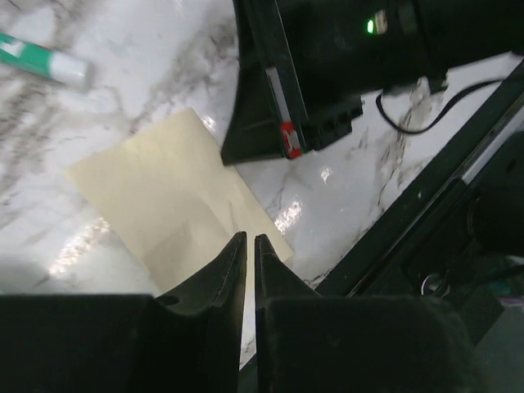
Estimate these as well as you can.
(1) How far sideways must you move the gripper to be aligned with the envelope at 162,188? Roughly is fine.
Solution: 7 centimetres left
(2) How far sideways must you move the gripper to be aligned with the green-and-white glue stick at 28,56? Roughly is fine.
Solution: 15 centimetres left
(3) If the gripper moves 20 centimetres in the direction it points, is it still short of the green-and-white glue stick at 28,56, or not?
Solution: no
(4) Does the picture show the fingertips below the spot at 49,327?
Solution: no
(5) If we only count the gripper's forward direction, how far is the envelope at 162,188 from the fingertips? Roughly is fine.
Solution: 8 centimetres
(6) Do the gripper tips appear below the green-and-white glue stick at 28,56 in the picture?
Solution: yes
